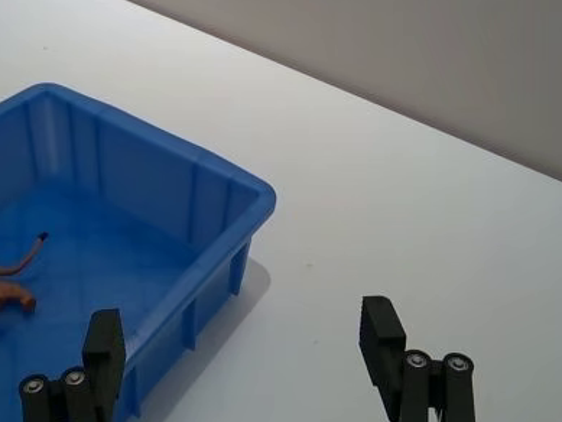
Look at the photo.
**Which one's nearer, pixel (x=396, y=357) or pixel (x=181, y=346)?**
Pixel (x=396, y=357).

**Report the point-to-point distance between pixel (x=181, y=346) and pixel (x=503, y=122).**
About 34.7 cm.

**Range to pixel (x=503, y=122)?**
About 49.8 cm.

